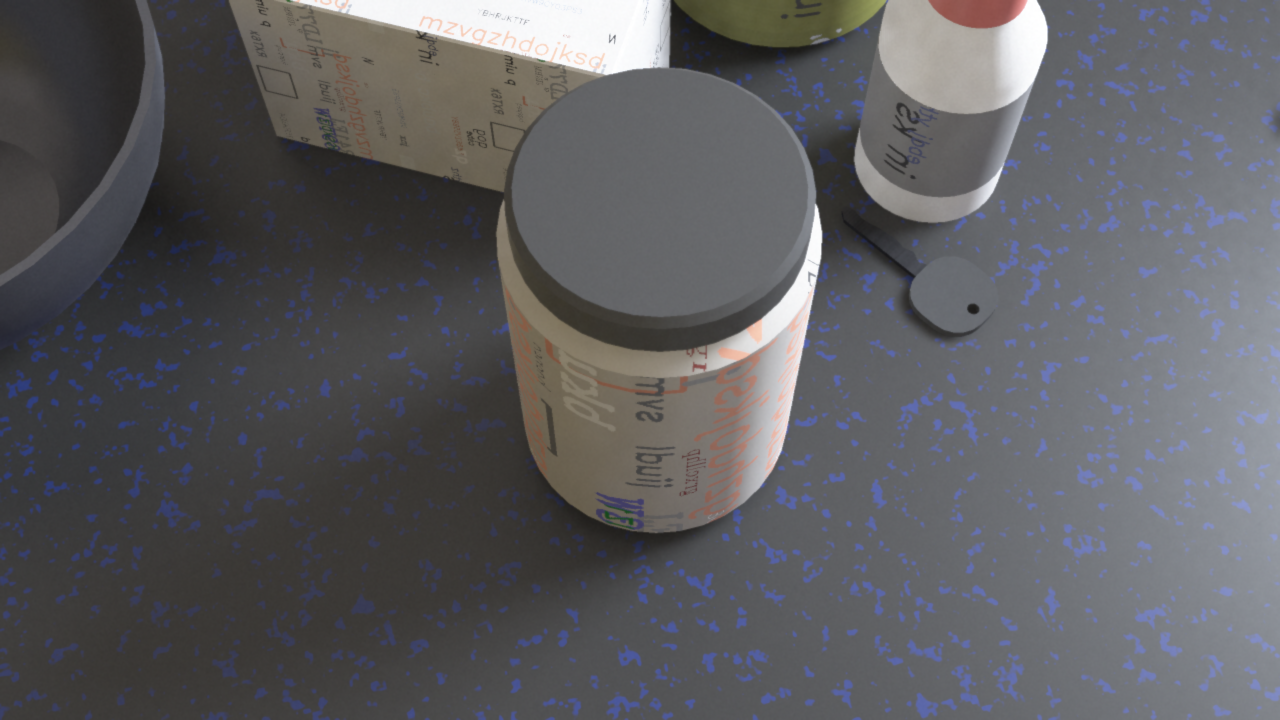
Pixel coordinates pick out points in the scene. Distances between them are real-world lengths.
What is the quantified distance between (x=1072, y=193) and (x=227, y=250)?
27.8cm

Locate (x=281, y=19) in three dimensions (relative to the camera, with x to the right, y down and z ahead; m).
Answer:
(-0.107, -0.102, 0.461)

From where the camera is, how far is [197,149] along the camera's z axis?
0.519 m

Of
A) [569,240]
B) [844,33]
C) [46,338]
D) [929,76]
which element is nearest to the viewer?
[569,240]

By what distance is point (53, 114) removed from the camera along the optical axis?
1.689 feet

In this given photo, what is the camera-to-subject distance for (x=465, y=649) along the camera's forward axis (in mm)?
439

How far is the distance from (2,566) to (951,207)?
310mm

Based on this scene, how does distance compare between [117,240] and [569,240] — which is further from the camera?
[117,240]

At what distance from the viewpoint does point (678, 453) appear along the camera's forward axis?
400mm

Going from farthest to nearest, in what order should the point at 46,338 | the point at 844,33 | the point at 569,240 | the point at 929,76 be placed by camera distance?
the point at 844,33, the point at 46,338, the point at 929,76, the point at 569,240

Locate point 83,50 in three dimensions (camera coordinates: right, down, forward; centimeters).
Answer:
(-18.1, -10.1, 50.4)

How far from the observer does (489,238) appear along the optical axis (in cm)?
50.3

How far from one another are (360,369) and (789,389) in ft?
0.469

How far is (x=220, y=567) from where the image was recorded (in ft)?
1.479

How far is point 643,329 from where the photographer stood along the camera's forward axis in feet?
1.138

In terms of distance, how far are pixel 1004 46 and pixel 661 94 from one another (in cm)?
12.0

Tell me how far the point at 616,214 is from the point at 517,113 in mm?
122

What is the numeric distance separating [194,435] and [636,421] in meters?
0.161

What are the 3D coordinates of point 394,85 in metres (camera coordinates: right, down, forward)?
(-0.075, -0.084, 0.474)

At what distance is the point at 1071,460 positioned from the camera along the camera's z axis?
466 mm

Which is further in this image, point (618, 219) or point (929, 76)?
point (929, 76)

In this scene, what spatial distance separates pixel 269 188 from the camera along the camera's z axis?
20.15 inches
